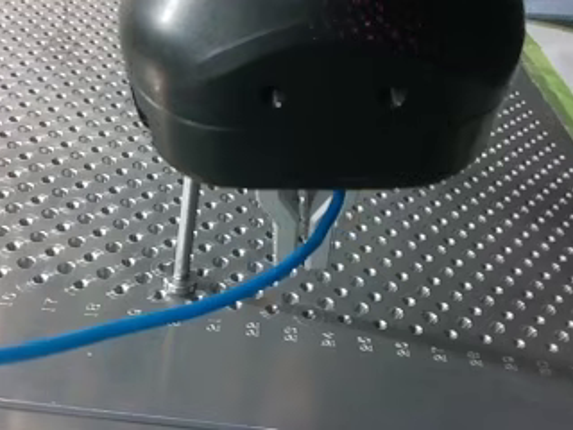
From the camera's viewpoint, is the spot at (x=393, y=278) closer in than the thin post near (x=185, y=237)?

nope

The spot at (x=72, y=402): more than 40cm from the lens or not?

nope

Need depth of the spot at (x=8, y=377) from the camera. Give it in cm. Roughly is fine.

23

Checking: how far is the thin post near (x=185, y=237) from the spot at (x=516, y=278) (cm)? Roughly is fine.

22

